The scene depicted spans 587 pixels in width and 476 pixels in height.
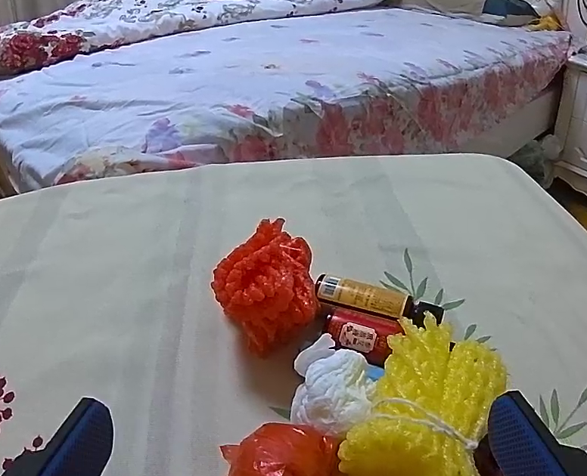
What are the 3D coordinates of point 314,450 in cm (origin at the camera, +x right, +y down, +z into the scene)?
(0.8, 7.9, 16.0)

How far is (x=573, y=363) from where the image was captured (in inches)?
8.62

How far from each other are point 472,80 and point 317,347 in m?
0.939

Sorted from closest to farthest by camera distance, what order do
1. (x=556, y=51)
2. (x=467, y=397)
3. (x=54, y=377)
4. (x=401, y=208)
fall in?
(x=467, y=397) → (x=54, y=377) → (x=401, y=208) → (x=556, y=51)

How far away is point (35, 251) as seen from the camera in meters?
0.322

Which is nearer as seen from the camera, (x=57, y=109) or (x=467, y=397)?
(x=467, y=397)

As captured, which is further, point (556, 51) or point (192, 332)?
point (556, 51)

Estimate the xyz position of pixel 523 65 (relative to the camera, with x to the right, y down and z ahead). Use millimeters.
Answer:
(641, -498, 1129)

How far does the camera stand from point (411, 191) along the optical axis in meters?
0.373

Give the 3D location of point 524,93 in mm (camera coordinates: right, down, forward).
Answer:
(662, -430, 1180)

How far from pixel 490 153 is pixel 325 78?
2.155 feet

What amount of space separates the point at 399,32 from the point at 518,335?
3.706 ft

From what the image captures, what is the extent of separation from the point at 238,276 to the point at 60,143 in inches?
19.51

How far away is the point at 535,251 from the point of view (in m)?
0.304

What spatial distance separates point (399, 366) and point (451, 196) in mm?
236

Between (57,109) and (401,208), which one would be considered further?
(57,109)

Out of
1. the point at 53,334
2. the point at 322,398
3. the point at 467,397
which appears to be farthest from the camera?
the point at 53,334

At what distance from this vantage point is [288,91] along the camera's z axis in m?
0.669

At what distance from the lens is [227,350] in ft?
0.790

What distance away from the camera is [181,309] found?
26.8cm

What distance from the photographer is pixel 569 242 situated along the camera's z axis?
310 mm

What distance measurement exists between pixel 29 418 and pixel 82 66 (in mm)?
956

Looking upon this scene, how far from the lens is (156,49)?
3.278 feet
